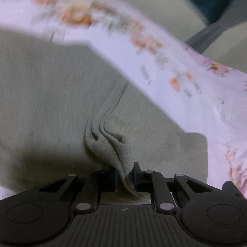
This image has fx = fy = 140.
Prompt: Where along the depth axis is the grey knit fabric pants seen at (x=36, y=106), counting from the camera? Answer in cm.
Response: 13.4 centimeters.

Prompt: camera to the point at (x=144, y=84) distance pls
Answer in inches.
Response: 12.4 inches.

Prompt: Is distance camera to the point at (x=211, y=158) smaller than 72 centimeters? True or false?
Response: True.

